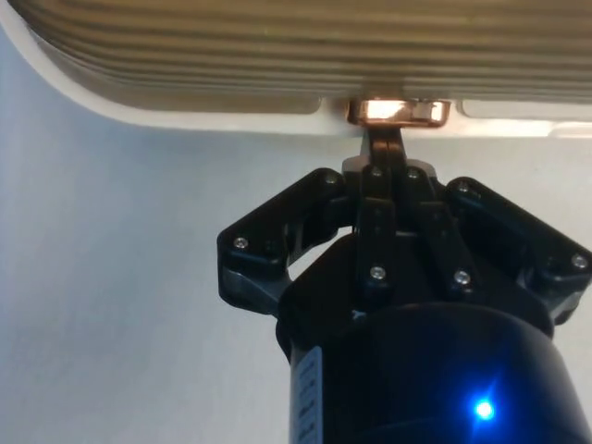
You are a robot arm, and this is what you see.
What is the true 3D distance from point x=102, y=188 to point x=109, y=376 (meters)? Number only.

0.169

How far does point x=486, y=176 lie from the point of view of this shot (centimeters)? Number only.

42.5

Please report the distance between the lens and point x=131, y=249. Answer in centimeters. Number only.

44.2

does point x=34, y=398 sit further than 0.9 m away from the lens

no

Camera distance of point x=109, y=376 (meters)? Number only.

0.485

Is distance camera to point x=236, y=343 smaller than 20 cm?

no

